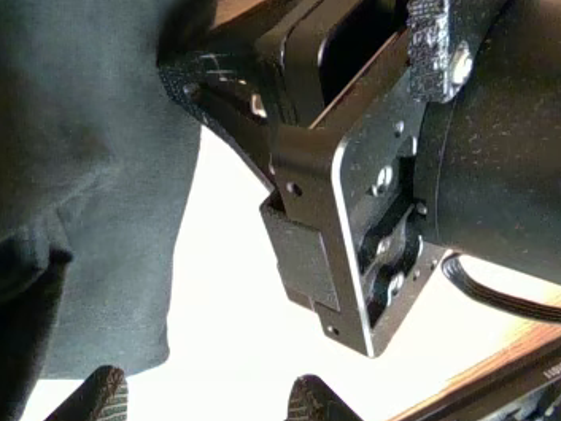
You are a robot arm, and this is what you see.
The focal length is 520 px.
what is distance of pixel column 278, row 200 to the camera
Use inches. 4.0 in
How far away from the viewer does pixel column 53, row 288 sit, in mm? 176 mm
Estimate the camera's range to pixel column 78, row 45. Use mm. 153 mm
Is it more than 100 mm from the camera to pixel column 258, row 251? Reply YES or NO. YES
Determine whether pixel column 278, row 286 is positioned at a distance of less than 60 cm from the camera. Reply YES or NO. YES
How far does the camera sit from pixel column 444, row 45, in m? 0.087 m
